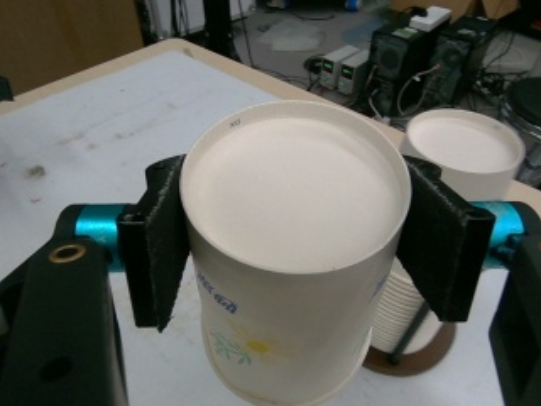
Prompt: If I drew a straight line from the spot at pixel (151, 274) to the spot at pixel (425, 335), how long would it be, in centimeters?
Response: 24.9 cm

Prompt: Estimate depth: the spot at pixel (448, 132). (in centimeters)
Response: 19.7 cm

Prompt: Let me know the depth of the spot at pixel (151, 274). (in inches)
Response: 3.0 in

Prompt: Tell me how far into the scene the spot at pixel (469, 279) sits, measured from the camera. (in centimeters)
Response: 7.9 cm

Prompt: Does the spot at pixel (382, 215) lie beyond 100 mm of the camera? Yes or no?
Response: no

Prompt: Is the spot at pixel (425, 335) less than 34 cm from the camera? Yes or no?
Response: yes

